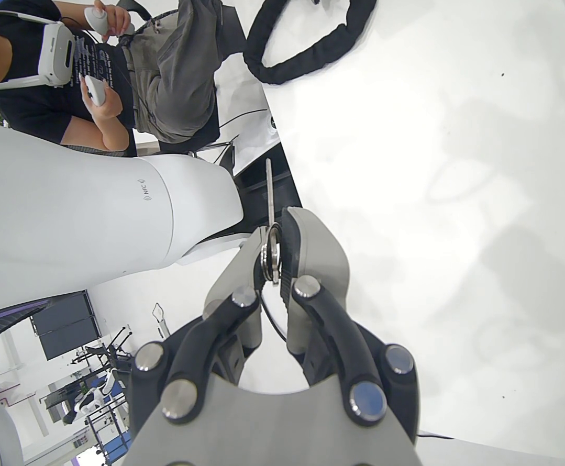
### depth from camera for the point at (x=502, y=318)
In centimetres, please.
28.6 cm.

### Camera-to-point at (x=178, y=318) range (centimetres)?
293.2 cm.

### Along the viewing direction, how far away is the point at (x=531, y=163) (centimetres)?
23.9 cm.

### I'd like the distance from the camera to the point at (x=489, y=156). In centimetres, please.
26.3 cm.

### Identify the one closer to the camera: the point at (x=384, y=168) or the point at (x=411, y=403).
The point at (x=411, y=403).

